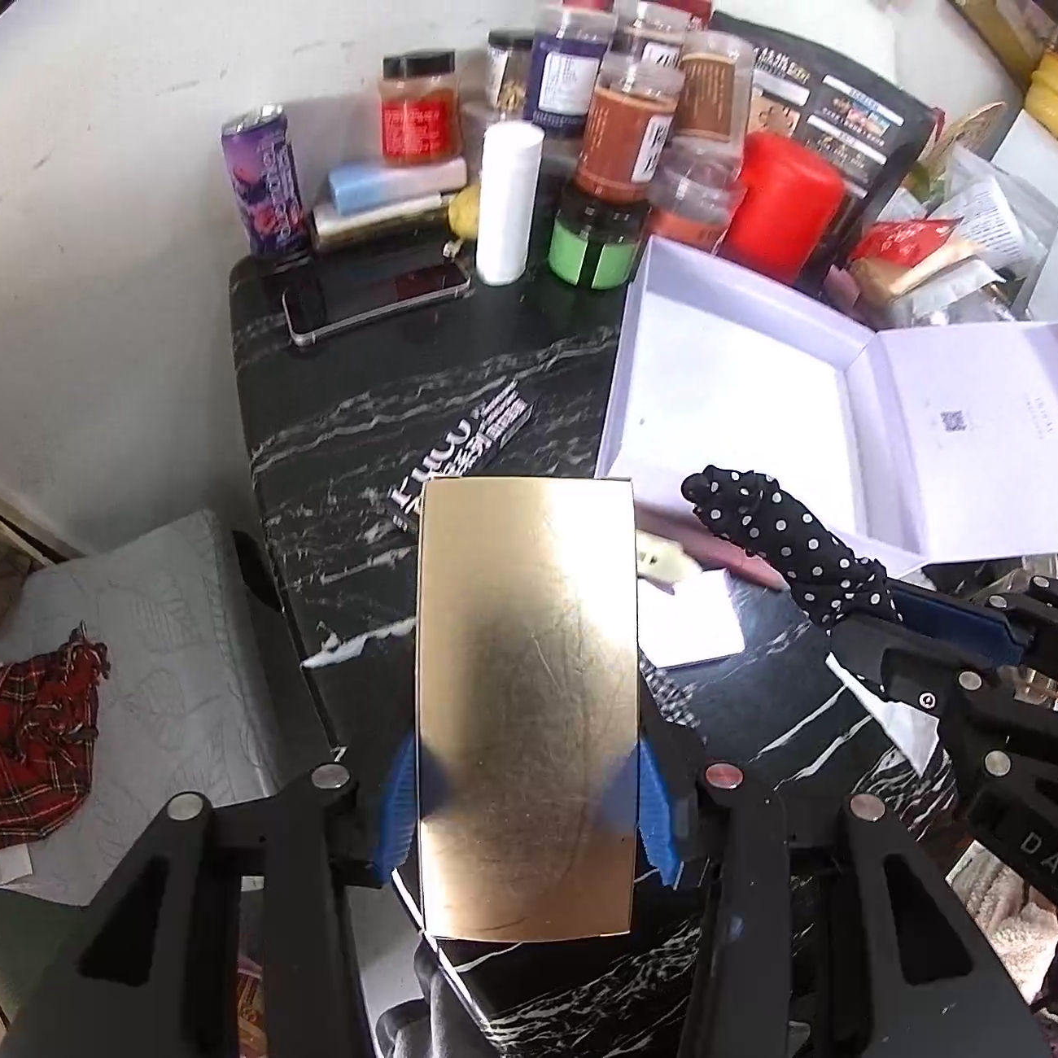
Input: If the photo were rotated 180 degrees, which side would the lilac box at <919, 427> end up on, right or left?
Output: left
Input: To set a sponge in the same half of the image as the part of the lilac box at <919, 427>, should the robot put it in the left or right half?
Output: right
